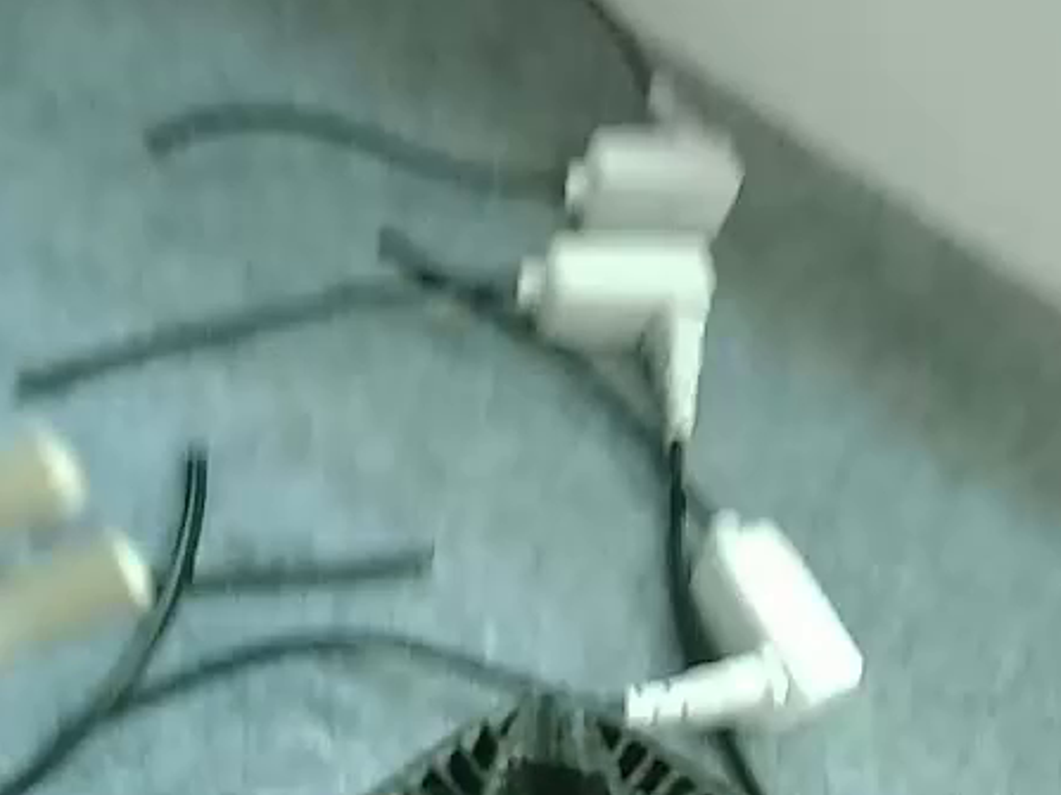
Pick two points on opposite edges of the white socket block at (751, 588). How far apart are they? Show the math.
Real size ≈ 5.8 cm
Opposite edges: (712, 525), (824, 704)
Size in pixels = √((824 - 712)² + (704 - 525)²) = 211 px
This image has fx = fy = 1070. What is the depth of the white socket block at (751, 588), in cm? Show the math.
Distance from the camera = focal length × real size / size in pixels = 1070 × 5.8 / 211 = 29.4 cm
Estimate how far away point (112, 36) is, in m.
0.33
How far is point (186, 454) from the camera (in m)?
0.27
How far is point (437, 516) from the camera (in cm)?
28.8
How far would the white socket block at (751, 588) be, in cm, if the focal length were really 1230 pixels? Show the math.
Distance from the camera = focal length × real size / size in pixels = 1230 × 5.8 / 211 = 33.8 cm
